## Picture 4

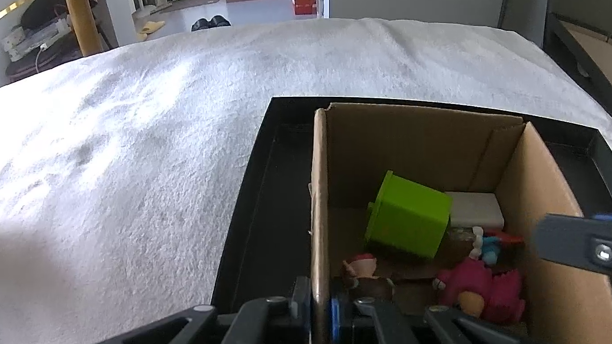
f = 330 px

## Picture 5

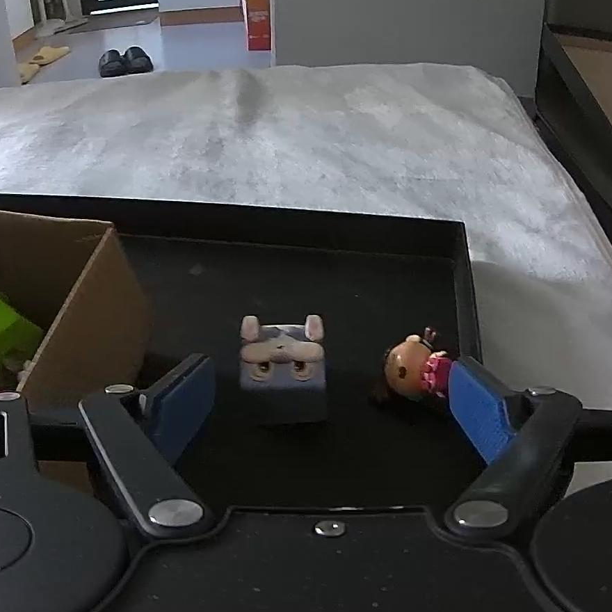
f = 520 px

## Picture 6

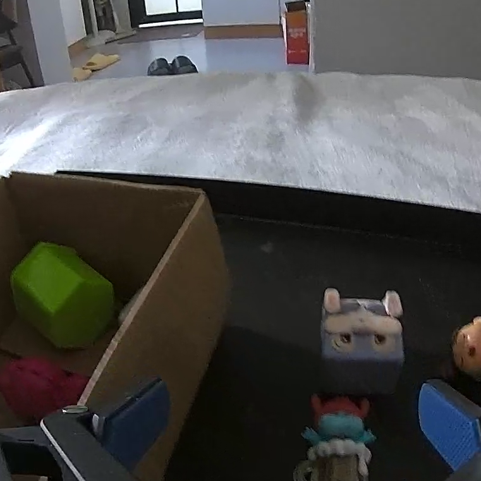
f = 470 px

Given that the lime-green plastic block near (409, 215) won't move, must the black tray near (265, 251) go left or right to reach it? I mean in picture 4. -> right
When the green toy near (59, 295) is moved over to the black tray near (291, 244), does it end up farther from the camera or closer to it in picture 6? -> farther
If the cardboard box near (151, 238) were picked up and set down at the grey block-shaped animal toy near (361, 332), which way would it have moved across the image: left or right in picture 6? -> right
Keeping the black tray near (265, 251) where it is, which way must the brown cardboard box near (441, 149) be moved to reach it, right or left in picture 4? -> left
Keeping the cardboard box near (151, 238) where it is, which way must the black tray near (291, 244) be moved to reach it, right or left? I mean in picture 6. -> left
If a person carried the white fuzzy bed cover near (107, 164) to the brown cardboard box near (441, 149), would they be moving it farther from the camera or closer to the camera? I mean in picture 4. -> closer
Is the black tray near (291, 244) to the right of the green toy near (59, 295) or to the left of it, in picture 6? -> right
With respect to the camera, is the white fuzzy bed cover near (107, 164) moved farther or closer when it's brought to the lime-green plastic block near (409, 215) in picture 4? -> closer
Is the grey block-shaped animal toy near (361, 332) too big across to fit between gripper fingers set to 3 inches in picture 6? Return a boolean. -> false
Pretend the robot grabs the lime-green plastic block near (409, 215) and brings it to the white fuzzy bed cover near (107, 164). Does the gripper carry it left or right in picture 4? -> left
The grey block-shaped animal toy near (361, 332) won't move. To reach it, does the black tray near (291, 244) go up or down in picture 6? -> down
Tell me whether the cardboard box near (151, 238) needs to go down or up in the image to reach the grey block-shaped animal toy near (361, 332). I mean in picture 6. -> down
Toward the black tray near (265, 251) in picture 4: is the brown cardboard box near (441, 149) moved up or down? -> down
